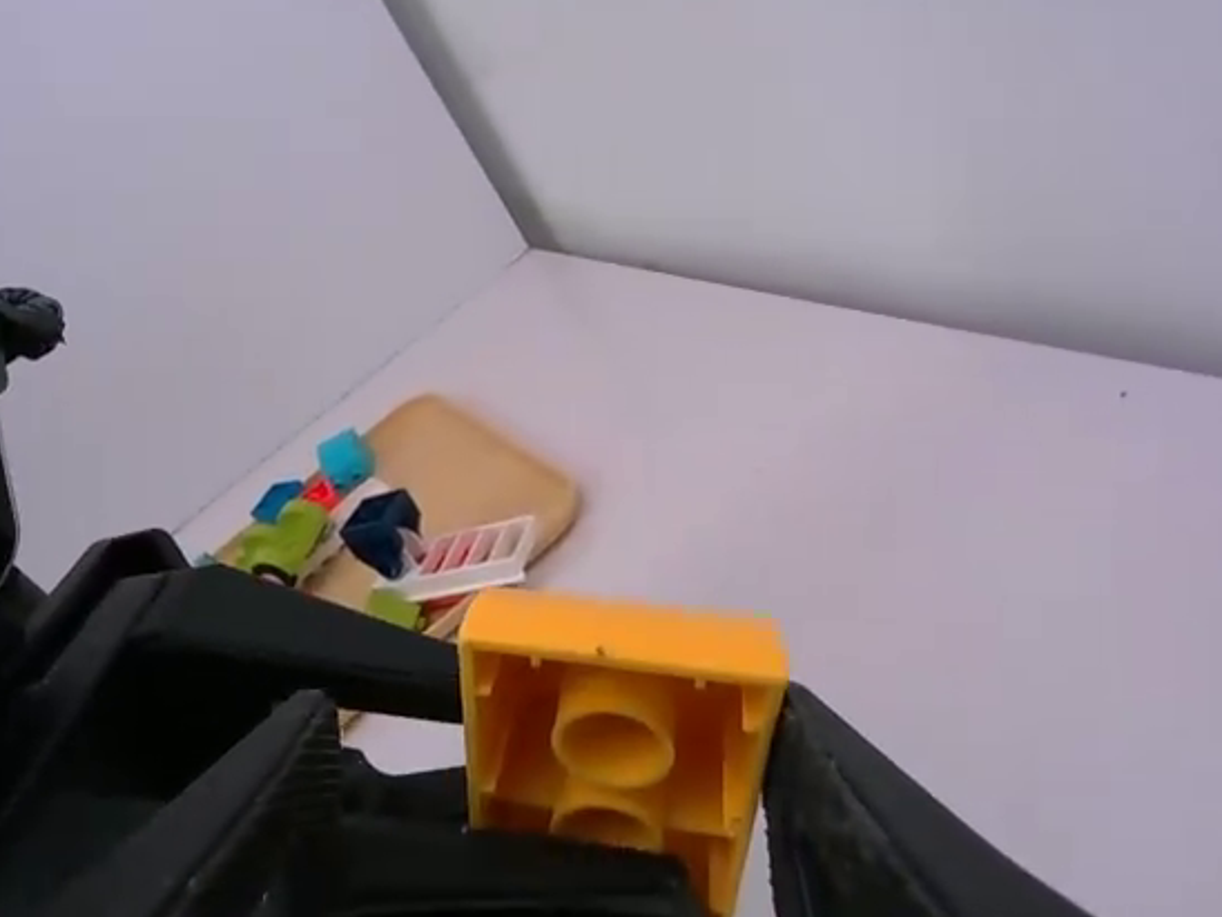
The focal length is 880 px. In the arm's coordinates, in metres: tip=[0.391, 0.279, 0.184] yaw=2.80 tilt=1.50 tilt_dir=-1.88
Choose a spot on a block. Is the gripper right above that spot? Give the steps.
Block: pixel (625, 706)
Spot straight below the gripper: (548, 735)
Offset right in the image ≈ 0.011 m
Offset up in the image ≈ -0.004 m
Image right, in the arm's axes = (cos(yaw), sin(yaw)) = (cos(2.80), sin(2.80)) = (-0.942, 0.335)
Image up, in the arm's axes = (-sin(yaw), cos(yaw)) = (-0.335, -0.942)
Move = offset right · image right + offset up · image up = 0.011 · (-0.942, 0.335) + (-0.004) · (-0.335, -0.942) = (-0.009, 0.007) m
New position = tip + move = (0.391, 0.279) + (-0.009, 0.007) = (0.382, 0.286) m
Length of the move = √((-0.009)² + 0.007²) = 0.011 m
Lined up (within 0.02 m)? 0.011 < 0.02, so yes
